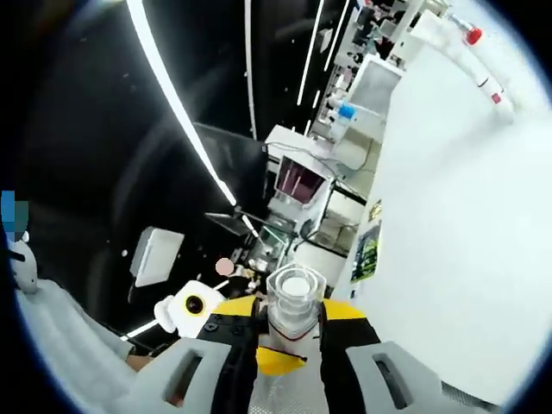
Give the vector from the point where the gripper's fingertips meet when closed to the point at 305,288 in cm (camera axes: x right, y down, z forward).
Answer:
(-0.1, -1.6, -3.2)

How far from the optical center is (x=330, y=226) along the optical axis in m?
3.11

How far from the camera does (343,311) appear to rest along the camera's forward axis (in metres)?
0.09

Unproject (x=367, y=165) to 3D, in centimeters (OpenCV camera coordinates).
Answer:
(158.0, -101.8, 326.5)

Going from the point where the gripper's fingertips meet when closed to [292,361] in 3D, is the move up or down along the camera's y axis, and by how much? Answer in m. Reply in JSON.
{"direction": "down", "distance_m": 0.045}

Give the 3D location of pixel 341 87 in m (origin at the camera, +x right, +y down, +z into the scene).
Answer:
(1.761, -4.272, 4.745)

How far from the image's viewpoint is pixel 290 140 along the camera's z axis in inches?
185.27

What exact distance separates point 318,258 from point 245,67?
3.18 meters

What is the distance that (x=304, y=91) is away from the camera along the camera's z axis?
486.4 cm

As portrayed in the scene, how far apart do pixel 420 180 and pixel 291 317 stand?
389 millimetres

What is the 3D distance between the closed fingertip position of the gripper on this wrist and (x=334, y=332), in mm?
61

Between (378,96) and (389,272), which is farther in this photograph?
(378,96)

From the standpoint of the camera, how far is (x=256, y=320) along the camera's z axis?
79 mm

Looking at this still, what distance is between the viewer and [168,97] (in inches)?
46.70

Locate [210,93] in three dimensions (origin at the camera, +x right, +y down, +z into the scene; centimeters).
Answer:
(-115.2, -182.6, 207.2)

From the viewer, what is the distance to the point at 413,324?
17.6 cm

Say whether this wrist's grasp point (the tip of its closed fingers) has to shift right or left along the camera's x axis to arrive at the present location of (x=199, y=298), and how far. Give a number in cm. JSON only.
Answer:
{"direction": "left", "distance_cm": 11.0}

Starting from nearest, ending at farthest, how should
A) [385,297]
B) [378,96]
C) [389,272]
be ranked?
[385,297] < [389,272] < [378,96]

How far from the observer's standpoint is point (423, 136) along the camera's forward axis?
0.35 metres

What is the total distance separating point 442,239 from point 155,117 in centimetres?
247.3

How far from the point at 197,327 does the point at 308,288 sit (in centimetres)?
14.7

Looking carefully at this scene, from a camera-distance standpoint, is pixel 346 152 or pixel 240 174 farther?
pixel 346 152

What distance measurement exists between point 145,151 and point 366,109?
2.35m

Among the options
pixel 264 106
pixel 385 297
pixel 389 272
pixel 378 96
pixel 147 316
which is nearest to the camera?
pixel 385 297

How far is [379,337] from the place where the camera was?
0.23m

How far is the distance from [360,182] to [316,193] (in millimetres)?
2787

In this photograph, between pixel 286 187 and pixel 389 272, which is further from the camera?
pixel 286 187
